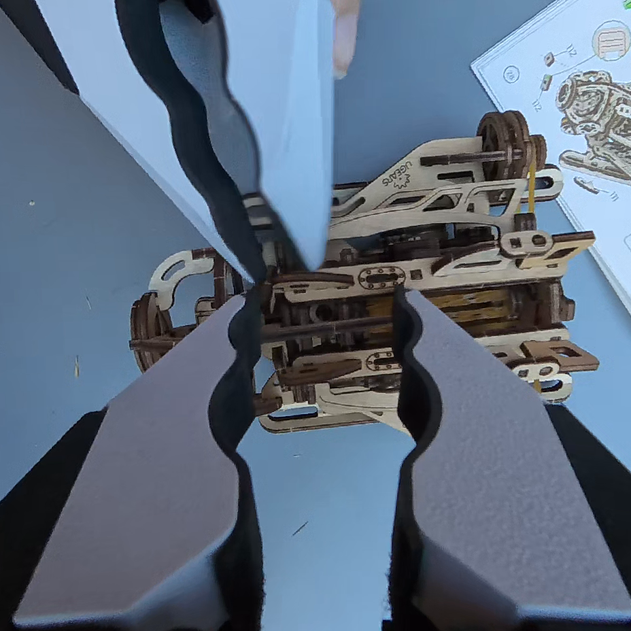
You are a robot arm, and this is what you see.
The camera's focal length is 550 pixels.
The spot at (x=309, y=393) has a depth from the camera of 0.17m.
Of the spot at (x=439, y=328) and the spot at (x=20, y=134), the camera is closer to the spot at (x=439, y=328).
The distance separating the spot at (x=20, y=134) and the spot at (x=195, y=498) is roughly 0.21m.
